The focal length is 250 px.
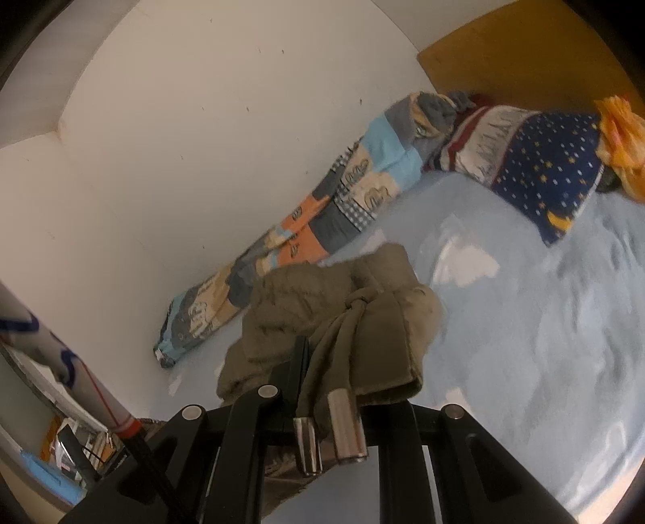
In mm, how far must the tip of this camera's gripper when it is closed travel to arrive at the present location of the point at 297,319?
309

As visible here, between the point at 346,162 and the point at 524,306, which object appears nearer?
the point at 524,306

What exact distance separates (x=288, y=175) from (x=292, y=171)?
29 millimetres

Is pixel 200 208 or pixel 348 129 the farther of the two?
pixel 200 208

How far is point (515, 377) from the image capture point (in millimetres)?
202

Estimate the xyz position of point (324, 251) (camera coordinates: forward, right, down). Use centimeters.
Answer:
(77.8, 2.0, -8.2)

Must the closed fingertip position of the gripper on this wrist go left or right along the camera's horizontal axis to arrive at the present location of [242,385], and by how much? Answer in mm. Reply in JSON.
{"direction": "left", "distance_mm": 161}

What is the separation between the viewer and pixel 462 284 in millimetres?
360

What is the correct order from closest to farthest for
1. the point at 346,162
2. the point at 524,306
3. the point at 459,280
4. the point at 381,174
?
1. the point at 524,306
2. the point at 459,280
3. the point at 381,174
4. the point at 346,162

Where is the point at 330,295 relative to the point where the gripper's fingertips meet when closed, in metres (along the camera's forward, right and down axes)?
(0.301, 0.020, -0.006)

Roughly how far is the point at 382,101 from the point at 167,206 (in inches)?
51.09

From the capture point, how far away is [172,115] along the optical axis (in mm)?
933

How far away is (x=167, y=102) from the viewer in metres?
0.885

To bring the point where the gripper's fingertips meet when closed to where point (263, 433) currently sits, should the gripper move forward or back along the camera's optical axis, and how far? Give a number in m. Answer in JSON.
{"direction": "back", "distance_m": 0.063}

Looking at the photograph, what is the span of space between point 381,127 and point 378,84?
0.524 m

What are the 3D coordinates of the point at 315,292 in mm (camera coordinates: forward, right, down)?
(452, -6, 26)

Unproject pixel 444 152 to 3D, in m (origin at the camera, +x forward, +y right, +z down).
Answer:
(0.654, 0.408, -0.407)

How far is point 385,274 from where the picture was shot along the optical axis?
0.434 meters

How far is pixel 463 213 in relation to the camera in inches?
19.16

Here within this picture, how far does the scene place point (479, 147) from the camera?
1.699 feet

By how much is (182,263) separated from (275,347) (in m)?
1.264

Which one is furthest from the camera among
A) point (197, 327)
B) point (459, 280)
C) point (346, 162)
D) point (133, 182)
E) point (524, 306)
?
point (133, 182)

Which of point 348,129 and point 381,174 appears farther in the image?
point 348,129

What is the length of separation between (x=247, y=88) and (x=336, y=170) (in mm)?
670

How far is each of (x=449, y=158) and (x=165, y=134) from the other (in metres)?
1.347

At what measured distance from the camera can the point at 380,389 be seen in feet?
0.233

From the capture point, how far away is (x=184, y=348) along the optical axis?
102.1 cm
